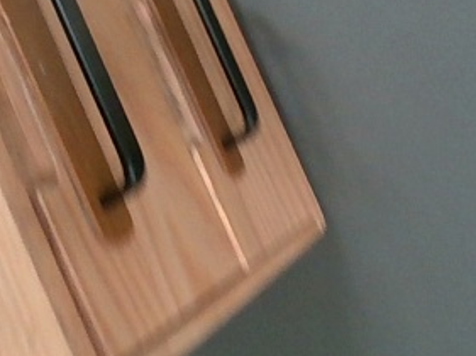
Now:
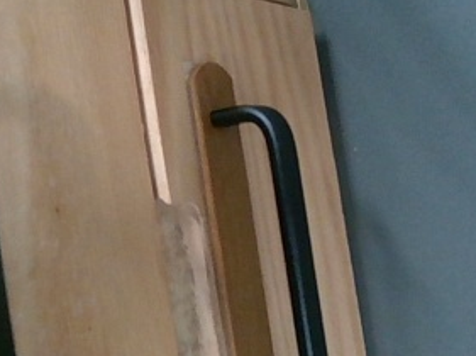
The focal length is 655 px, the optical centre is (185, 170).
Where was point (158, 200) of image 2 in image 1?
out of view
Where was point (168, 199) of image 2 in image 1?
out of view
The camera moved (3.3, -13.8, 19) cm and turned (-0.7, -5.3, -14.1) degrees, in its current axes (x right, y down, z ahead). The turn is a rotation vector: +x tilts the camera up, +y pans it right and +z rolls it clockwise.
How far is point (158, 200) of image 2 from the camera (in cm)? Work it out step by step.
Match in image 1: out of view, so can't triangulate
Estimated depth ≈ 23.2 cm
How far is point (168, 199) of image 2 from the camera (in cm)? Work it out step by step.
Match in image 1: out of view, so can't triangulate
Estimated depth ≈ 23.3 cm
